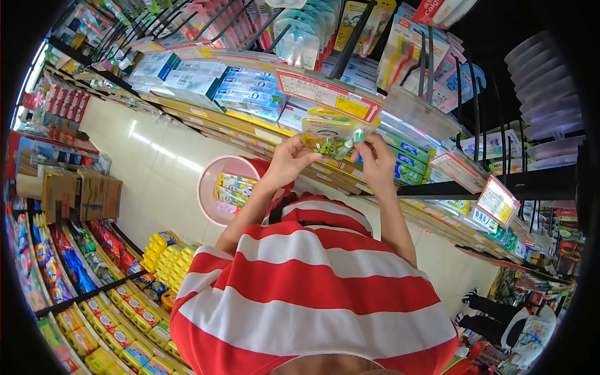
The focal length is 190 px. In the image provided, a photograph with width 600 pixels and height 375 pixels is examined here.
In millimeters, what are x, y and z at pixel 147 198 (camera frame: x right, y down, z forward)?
(-1630, 99, 1594)

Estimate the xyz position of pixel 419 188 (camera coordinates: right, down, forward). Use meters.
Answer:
(0.349, 0.001, 0.478)

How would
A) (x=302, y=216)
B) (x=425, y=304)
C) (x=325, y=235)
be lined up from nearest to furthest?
(x=425, y=304) < (x=325, y=235) < (x=302, y=216)

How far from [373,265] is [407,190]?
36.1cm

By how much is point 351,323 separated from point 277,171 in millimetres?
275

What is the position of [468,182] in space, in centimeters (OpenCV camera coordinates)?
(19.3, -0.7, 15.4)

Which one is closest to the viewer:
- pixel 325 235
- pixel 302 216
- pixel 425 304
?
pixel 425 304

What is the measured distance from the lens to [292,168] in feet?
1.14

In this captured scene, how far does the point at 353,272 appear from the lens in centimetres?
22.8

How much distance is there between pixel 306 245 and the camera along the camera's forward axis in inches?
9.73

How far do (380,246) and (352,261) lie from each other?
7.6cm

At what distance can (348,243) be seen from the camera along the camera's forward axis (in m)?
0.29

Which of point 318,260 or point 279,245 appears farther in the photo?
point 279,245

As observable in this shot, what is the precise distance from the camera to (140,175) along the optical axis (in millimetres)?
1499

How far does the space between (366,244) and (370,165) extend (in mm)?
130

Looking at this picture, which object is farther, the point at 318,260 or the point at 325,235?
the point at 325,235

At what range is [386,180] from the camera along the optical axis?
292 millimetres

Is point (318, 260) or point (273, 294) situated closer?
point (273, 294)

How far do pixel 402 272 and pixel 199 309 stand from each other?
0.27 meters

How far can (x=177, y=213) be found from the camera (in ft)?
5.69

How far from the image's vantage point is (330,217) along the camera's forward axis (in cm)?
40.4

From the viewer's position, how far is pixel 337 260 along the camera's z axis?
251 millimetres

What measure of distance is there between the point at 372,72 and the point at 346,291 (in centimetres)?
54.1
